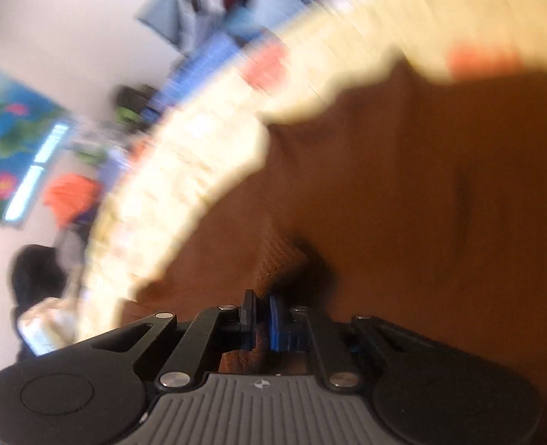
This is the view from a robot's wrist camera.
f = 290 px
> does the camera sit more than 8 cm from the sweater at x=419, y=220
yes
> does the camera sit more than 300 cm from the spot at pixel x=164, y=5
no
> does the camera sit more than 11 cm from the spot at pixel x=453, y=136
yes
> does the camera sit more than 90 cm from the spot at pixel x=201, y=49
yes
